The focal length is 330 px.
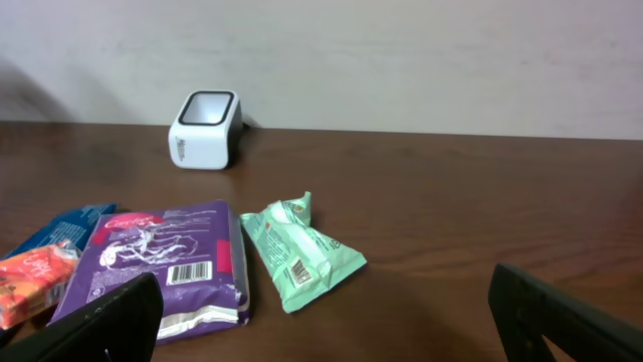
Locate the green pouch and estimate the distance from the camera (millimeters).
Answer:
(300, 250), 292 millimeters

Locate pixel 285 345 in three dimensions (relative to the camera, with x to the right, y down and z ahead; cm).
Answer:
(-2.5, 12.9, 25.2)

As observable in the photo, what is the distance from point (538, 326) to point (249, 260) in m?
0.285

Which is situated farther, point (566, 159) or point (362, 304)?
point (566, 159)

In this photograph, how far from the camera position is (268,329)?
264mm

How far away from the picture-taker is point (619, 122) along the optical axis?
0.553 metres

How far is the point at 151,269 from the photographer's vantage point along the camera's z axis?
0.802ft

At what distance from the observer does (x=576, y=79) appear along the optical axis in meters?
0.524

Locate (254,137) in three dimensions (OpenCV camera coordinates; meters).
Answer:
(-0.115, -0.076, 0.588)

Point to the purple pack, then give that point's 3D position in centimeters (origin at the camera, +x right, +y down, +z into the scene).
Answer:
(165, 263), at (-11.8, 6.5, 24.9)

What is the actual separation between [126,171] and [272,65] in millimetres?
289

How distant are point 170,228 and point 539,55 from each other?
0.581m

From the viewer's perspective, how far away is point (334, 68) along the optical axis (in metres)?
0.554

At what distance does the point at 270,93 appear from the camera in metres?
0.586

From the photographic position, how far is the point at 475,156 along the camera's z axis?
1.708 feet

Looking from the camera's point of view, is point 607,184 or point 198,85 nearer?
point 607,184

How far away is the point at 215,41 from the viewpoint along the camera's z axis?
549 millimetres

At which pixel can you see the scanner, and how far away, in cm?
(206, 128), 46.3 cm

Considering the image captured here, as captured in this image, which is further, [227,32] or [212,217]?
[227,32]

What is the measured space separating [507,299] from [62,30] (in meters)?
0.749
